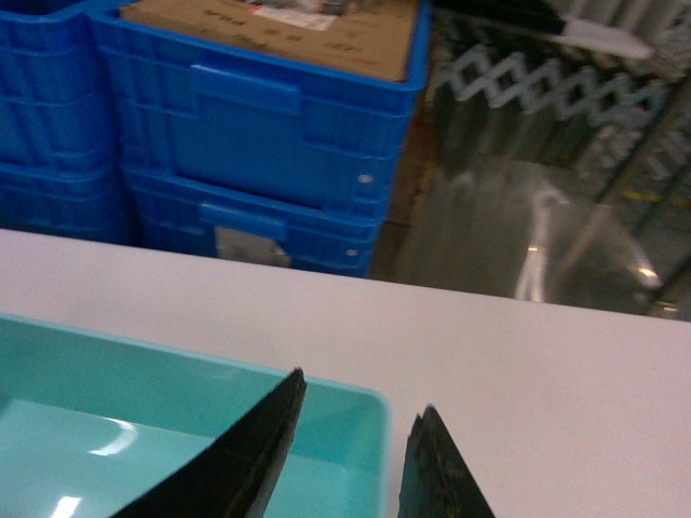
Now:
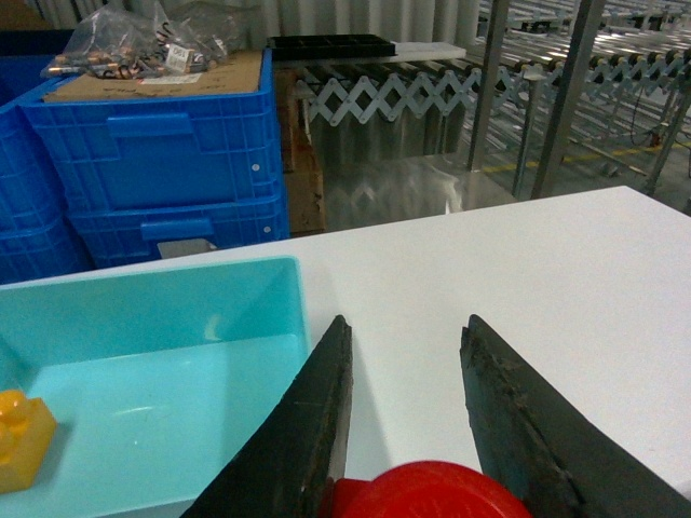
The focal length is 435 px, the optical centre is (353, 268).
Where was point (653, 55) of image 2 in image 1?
out of view
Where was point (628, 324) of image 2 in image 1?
out of view
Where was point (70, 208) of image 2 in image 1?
[127, 162]
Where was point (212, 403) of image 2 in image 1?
out of view
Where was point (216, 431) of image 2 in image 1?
out of view
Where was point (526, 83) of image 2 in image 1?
out of view
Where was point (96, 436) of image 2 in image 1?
out of view
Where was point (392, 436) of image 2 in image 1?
out of view
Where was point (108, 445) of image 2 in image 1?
out of view
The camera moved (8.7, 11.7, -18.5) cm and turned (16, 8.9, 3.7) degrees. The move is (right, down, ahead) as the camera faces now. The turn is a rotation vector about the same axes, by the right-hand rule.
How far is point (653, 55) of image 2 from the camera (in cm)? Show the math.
Same point in image 1: out of view, so can't triangulate
Estimated depth ≈ 180.9 cm
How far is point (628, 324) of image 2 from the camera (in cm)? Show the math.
Same point in image 1: out of view, so can't triangulate
Estimated depth ≈ 50.5 cm
